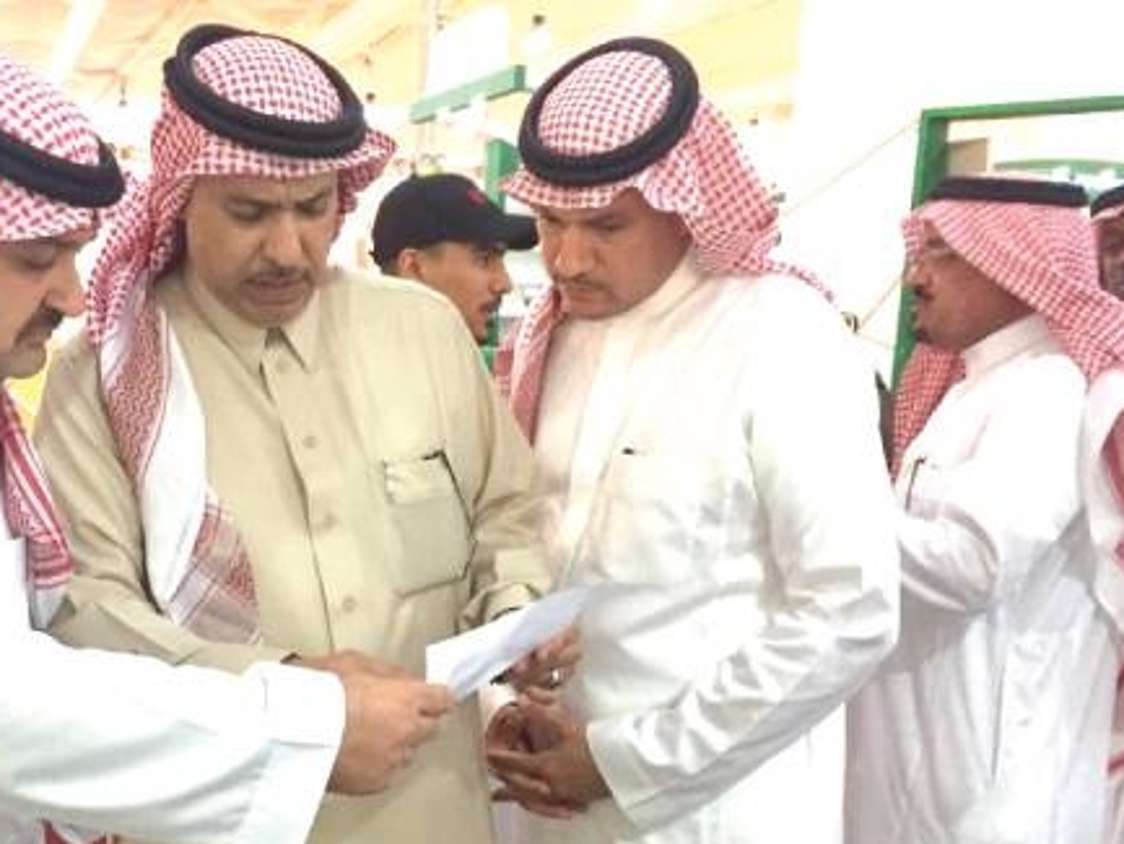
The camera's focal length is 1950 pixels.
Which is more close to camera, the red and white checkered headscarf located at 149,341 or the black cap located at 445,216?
The red and white checkered headscarf sits closer.
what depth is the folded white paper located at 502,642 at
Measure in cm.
Maybe 161.8 cm.
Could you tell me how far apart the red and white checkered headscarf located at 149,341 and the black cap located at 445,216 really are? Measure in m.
Around 1.458 m.
